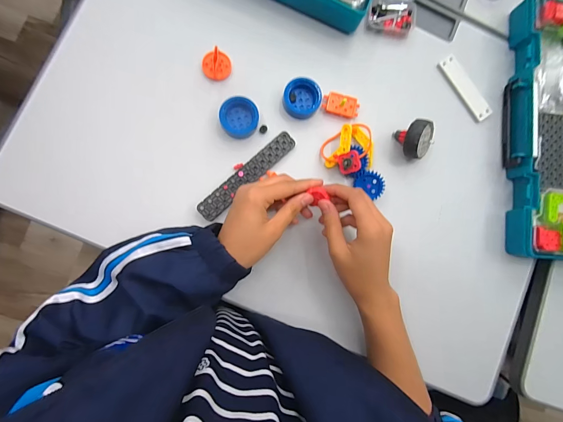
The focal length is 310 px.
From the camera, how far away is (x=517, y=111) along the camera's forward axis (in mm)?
419

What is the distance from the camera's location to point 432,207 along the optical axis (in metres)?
0.424

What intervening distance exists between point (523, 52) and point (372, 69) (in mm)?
209

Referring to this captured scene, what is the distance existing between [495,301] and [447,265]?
0.077 metres

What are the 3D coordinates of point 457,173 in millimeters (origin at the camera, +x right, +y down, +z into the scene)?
(241, -52, 423)

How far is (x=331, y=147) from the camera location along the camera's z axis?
409 mm

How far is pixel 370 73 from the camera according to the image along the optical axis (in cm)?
43.6

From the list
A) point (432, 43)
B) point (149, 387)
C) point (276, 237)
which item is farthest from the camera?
point (432, 43)

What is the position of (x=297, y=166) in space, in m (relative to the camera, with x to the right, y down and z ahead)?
(0.021, -0.058, 0.405)

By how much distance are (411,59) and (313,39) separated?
0.461ft

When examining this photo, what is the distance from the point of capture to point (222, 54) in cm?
39.5

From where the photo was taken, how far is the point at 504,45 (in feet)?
1.477

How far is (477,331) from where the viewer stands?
16.42 inches

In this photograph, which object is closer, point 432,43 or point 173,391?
point 173,391

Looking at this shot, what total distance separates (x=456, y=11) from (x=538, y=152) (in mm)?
234

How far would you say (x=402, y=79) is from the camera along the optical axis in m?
0.433

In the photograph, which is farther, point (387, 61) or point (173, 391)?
point (387, 61)

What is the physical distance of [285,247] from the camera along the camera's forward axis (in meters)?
0.392

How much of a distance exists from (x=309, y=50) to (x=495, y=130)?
0.286m

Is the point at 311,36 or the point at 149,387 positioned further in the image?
the point at 311,36

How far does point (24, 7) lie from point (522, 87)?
4.706 feet

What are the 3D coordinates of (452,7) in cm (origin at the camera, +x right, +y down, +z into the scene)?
(25.0, -29.8, 45.1)

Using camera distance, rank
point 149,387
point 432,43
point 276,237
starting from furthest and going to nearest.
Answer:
point 432,43 > point 276,237 > point 149,387
